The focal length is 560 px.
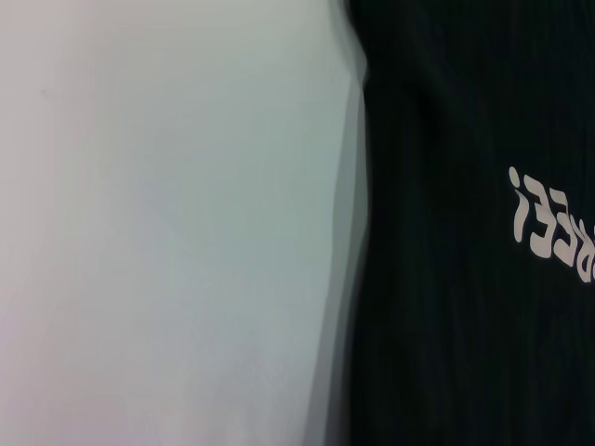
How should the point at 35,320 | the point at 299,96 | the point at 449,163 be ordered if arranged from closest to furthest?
the point at 35,320, the point at 299,96, the point at 449,163

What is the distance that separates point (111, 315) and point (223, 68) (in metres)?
0.091

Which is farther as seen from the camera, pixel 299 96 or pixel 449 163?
pixel 449 163

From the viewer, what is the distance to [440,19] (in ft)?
1.004

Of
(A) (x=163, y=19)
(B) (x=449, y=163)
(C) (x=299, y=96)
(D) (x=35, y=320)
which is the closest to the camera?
(D) (x=35, y=320)

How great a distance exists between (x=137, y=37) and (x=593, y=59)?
48.8 centimetres

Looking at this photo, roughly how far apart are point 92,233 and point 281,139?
8.3cm

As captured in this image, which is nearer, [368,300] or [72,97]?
[72,97]

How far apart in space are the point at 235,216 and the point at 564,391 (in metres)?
0.257

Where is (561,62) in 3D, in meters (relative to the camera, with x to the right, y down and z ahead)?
(0.215, -0.130, 0.453)

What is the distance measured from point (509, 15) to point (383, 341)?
276mm

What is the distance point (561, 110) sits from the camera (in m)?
0.432

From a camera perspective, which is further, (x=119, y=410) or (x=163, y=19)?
(x=163, y=19)

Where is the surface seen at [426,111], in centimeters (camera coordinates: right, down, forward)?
(6.2, -5.3, 26.0)

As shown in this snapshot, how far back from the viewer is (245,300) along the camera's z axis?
0.179 m

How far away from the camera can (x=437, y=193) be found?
266 mm

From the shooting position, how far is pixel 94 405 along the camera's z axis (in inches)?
5.42

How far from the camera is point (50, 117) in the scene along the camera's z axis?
14.2cm

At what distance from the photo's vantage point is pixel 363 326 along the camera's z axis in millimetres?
218

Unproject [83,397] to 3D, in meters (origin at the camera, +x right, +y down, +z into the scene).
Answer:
(-0.049, 0.041, 0.136)

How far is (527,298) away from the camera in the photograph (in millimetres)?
320

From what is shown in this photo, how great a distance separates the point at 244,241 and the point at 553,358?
0.236 metres

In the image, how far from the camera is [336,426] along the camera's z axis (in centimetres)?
19.8
